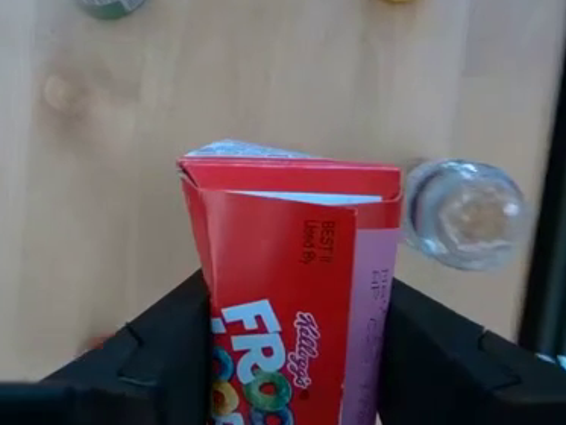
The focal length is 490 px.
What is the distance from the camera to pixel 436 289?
0.24 meters

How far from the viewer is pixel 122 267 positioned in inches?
8.56

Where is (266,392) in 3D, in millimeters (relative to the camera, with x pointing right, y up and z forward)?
(-3, -30, 83)

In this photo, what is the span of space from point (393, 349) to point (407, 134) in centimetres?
15.9

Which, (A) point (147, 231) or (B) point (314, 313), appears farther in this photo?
(A) point (147, 231)

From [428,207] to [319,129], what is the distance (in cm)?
6.4

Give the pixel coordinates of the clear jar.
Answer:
(465,213)

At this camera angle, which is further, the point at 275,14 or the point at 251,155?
the point at 275,14

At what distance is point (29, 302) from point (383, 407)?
7.11 inches

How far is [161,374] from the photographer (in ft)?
0.20

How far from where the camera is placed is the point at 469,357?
0.224 ft

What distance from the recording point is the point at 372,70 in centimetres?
22.3

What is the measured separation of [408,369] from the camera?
0.08 metres

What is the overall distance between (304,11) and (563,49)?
12.3 cm

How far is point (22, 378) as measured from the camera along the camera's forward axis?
0.712ft

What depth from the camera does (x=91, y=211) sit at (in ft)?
0.70

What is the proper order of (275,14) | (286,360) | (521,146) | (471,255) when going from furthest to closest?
1. (521,146)
2. (275,14)
3. (471,255)
4. (286,360)

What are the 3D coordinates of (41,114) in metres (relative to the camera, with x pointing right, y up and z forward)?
(-0.105, 0.043, 0.204)
